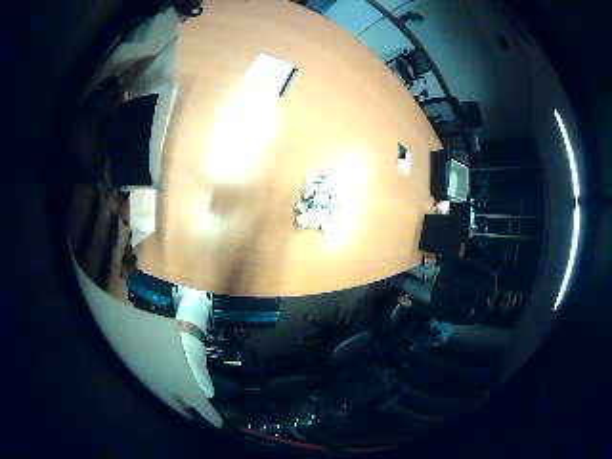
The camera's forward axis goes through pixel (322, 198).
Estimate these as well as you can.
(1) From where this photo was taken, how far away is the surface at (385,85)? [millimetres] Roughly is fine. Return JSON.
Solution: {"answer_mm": 712}
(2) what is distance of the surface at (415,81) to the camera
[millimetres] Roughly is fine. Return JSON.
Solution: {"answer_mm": 1855}
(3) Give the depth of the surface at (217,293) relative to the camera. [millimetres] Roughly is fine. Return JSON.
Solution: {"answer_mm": 283}
